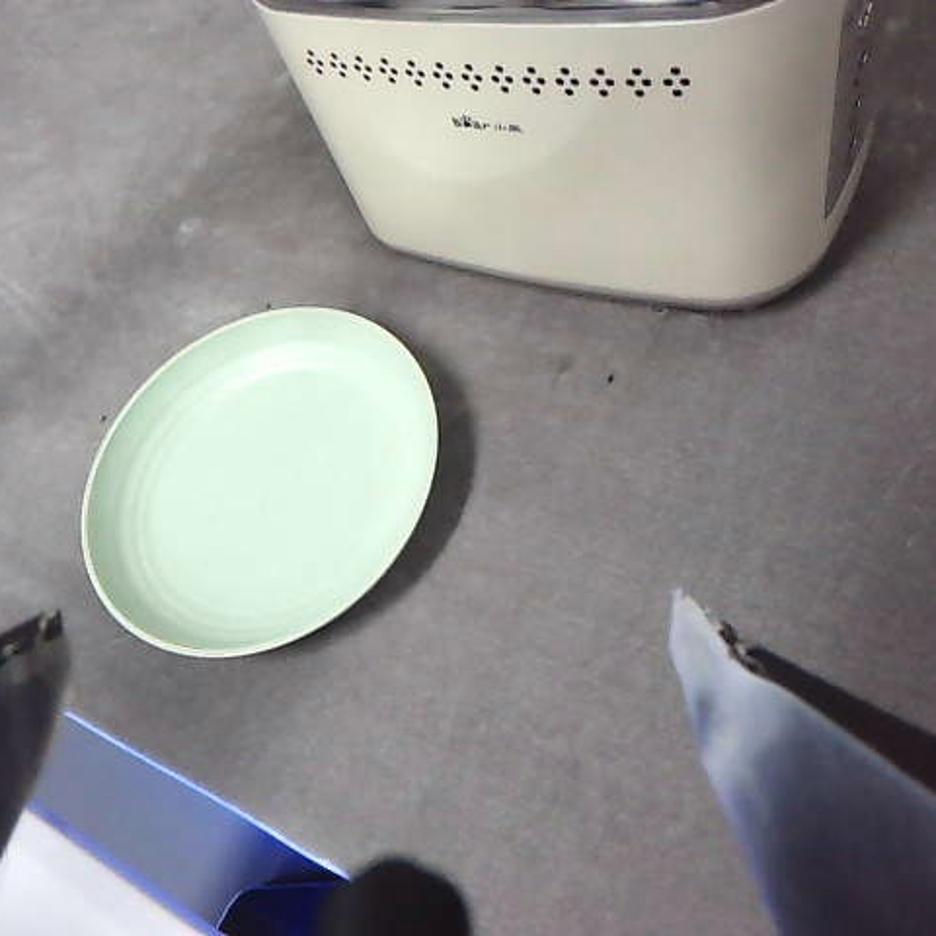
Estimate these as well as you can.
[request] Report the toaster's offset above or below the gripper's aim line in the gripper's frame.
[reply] 6.2 centimeters up.
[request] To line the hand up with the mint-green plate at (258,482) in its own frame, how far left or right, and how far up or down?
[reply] 6.3 centimeters left, then 10.4 centimeters down.
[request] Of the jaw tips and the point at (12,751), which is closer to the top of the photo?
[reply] The jaw tips.
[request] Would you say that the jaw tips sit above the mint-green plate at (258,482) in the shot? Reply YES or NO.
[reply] NO.
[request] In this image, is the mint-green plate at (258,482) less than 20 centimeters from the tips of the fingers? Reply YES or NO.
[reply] NO.
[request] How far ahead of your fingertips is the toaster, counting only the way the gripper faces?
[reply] ~24.0 centimeters.
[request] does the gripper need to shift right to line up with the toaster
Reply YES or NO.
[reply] YES.
